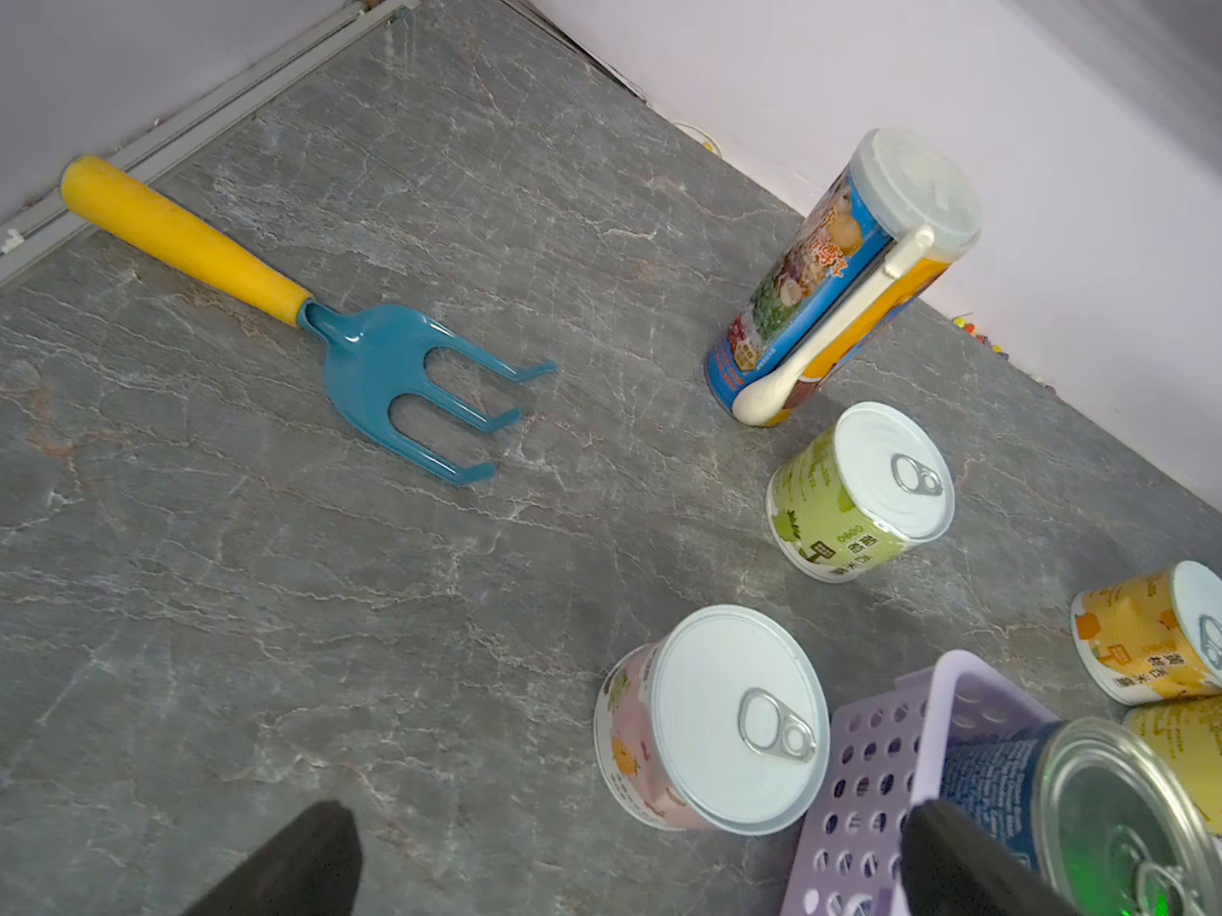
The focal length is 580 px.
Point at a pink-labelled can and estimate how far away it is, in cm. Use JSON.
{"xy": [712, 713], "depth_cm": 21.1}
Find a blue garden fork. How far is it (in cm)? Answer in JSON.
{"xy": [382, 339], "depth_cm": 27.8}
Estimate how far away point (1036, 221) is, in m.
0.451
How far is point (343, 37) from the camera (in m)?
0.370
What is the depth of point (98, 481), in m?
0.221
